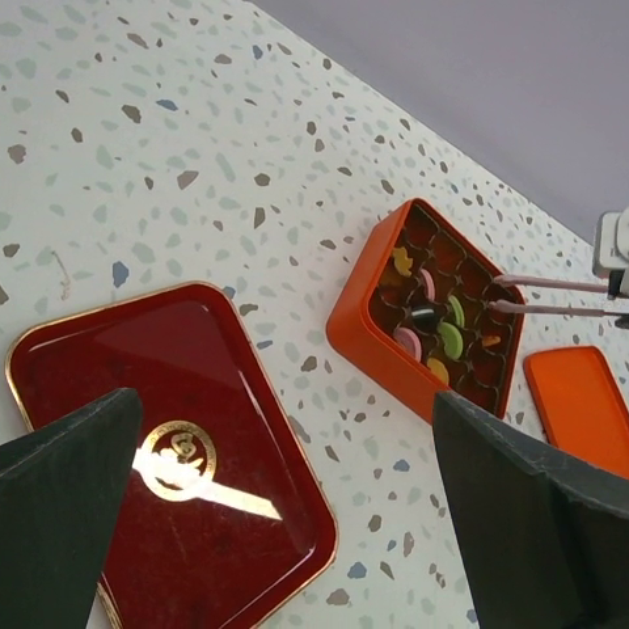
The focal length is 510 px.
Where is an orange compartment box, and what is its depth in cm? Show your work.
Position in the image: (417, 262)
Opposite edges: (359, 259), (511, 378)
Size in the image = √((511 - 359)² + (378 - 259)²) = 193 px
Actual size ≈ 19.5 cm
Distance from the camera = focal length · actual size / size in the image = 510 · 19.5 / 193 = 51.5 cm
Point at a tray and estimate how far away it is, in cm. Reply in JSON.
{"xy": [224, 527], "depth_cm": 36.3}
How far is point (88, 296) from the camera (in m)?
0.370
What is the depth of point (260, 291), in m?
0.454
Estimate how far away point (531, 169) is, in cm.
77.3
